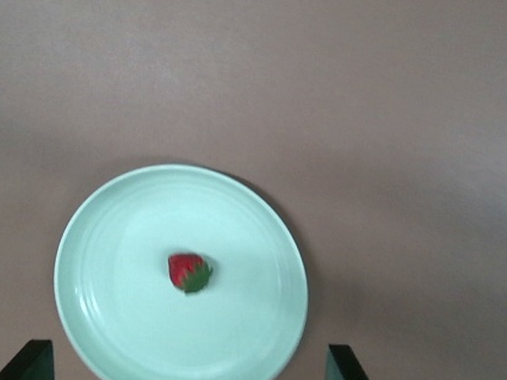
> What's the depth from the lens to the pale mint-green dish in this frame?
38.4 centimeters
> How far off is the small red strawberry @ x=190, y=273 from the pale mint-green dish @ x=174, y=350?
8.4 centimeters
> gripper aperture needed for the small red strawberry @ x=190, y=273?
3.2 centimeters
